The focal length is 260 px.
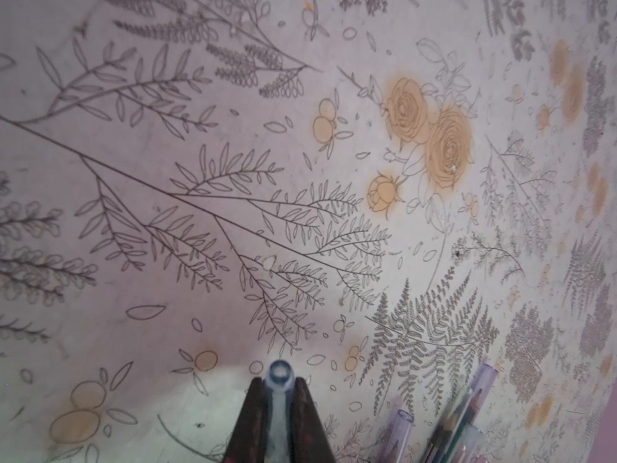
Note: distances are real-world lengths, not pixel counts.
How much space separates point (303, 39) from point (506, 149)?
162mm

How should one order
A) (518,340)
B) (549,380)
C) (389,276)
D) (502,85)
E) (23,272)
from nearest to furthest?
(23,272) → (389,276) → (502,85) → (518,340) → (549,380)

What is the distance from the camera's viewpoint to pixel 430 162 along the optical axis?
14.7 cm

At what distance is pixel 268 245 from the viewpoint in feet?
0.323

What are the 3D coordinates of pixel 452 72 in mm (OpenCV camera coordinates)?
(73, -77, 146)

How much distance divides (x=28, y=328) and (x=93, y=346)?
1.6cm

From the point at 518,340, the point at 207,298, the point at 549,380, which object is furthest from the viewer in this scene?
the point at 549,380

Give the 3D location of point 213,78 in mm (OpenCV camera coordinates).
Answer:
(-31, -45, 80)

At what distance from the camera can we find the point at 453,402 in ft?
0.648

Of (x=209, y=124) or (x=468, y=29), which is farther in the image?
(x=468, y=29)

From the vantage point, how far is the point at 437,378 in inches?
7.22

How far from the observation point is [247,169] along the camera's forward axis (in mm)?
90

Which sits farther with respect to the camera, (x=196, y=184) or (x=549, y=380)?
(x=549, y=380)

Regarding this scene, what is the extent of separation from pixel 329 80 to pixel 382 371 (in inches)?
5.50

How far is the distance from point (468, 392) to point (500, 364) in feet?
0.193

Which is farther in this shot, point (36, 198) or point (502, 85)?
point (502, 85)

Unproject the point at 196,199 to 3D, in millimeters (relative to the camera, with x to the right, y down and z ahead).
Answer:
(-37, -10, 81)

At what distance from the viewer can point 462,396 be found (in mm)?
200

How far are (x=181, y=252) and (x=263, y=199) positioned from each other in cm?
3.3

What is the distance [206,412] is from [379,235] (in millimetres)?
103

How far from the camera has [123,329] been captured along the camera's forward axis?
0.241ft

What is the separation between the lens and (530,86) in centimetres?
19.3

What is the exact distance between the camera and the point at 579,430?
0.438 metres
